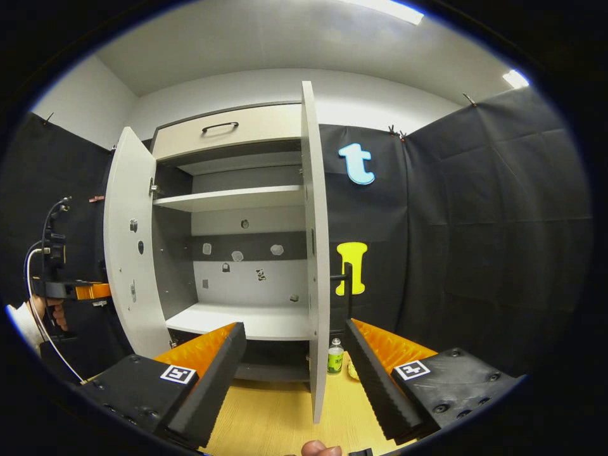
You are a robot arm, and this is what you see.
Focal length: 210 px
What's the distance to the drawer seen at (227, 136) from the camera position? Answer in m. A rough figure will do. 0.46m.
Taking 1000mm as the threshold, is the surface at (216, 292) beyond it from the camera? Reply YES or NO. NO.
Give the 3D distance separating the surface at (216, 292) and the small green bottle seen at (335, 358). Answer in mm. 538mm.
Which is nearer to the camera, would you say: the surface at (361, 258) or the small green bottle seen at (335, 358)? The small green bottle seen at (335, 358).
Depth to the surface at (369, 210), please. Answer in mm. 908mm.
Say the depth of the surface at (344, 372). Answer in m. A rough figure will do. 0.61m.
